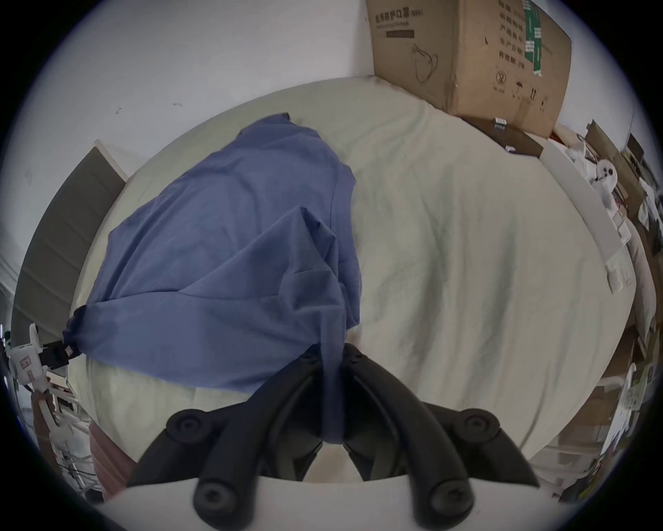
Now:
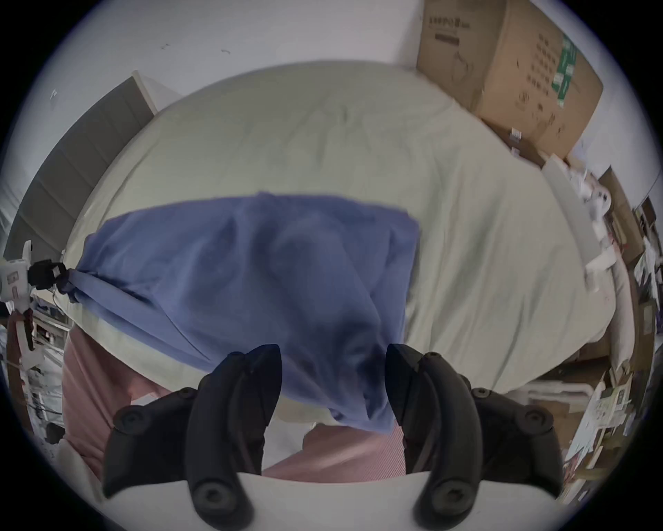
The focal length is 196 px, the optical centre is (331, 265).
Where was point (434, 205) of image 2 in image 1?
[429, 297]
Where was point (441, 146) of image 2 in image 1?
[426, 180]
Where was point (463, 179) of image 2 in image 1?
[464, 229]
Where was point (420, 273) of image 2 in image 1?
hidden
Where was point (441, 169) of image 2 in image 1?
[432, 223]
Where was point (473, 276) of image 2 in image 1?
[484, 385]
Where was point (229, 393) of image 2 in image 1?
on the gripper
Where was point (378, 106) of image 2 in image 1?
[335, 139]
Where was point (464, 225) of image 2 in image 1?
[472, 313]
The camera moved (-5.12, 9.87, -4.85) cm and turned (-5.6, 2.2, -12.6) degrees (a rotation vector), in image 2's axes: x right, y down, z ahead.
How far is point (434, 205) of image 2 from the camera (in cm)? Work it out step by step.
Match in image 1: (429, 297)
Lens distortion: too large to triangulate
Depth: about 20.3 cm
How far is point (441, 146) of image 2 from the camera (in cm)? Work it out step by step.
Match in image 1: (426, 180)
Lens distortion: too large to triangulate
Depth: about 25.1 cm
